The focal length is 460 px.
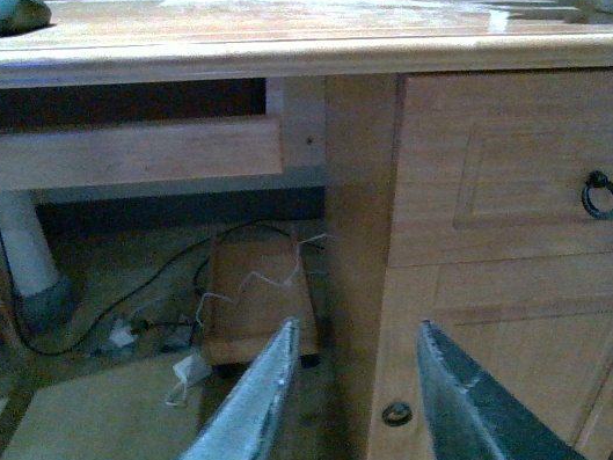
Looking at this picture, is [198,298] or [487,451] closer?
[487,451]

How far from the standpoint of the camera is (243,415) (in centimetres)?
7.0

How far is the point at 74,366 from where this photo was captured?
3.449 ft

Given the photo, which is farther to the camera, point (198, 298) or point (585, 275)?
point (198, 298)

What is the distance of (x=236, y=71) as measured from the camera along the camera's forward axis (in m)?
0.341

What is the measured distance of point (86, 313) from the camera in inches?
47.24

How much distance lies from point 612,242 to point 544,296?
0.091 m

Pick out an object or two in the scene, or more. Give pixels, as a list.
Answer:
- ring-handle drawer (603, 195)

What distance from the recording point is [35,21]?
0.418m

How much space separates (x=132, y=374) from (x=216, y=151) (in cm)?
81.9

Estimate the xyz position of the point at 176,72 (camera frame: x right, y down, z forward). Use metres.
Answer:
(-0.094, -0.114, 0.336)

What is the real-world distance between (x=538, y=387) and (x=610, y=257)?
0.214 metres

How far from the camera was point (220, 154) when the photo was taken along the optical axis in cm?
38.2

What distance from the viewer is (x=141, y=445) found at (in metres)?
0.883

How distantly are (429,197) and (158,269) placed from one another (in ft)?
3.542

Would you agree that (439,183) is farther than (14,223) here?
No

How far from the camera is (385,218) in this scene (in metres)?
0.469

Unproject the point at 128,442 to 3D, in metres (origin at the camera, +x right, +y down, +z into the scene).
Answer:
(-0.345, 0.411, 0.892)
